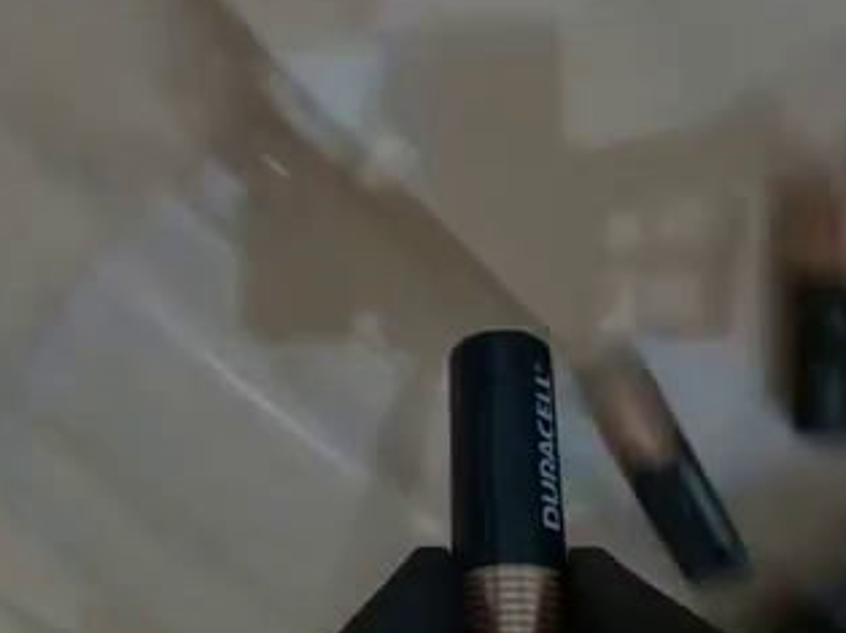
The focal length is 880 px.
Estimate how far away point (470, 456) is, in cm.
10.7
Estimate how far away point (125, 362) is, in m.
0.181
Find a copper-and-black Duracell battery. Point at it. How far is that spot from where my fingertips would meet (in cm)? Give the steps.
Where the fingertips would meet: pixel (511, 578), depth: about 10.9 cm
Copper-and-black Duracell battery: pixel (507, 480), depth: about 10.3 cm
Ahead = object depth - fingertip depth = 10.3 - 10.9 = -0.6 cm
Right of the fingertips: about -0.1 cm
Down from the fingertips: about -1.2 cm
Total distance = sqrt(ahead^2 + right^2 + down^2) = sqrt((-0.6)^2 + (-0.1)^2 + (-1.2)^2) = 1.3 cm
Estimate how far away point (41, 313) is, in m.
0.178
